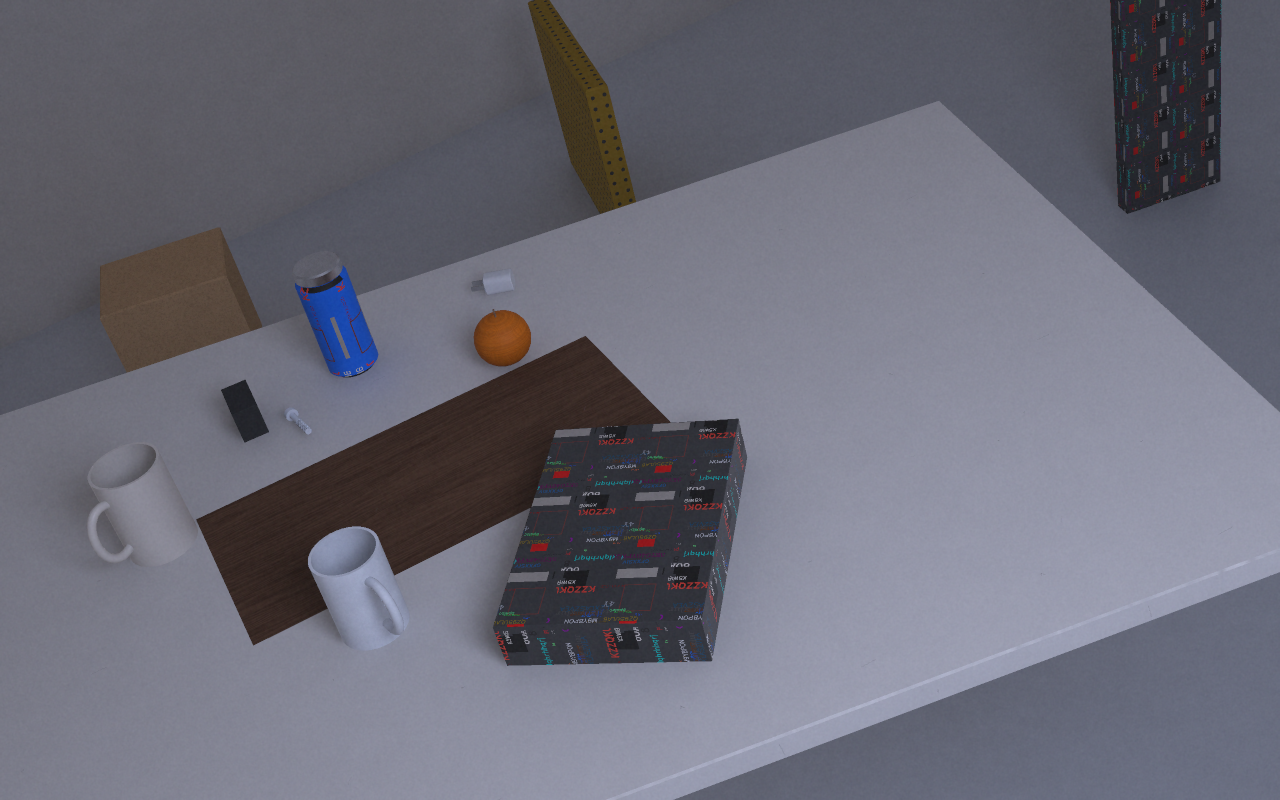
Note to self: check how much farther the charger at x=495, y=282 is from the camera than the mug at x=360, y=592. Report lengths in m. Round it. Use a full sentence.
The front-to-back separation from the mug at x=360, y=592 back to the charger at x=495, y=282 is 0.5m.
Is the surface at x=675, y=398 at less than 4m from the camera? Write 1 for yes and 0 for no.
1
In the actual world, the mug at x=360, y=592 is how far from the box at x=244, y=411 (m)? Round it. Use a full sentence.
In the real scene, the mug at x=360, y=592 and the box at x=244, y=411 are separated by 0.4m, point to point.
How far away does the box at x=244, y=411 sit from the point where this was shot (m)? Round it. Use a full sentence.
The distance between the lens and the box at x=244, y=411 is 1.8m.
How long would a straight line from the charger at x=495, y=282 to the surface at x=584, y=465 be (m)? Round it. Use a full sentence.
The distance separating the charger at x=495, y=282 and the surface at x=584, y=465 is roughly 0.5m.
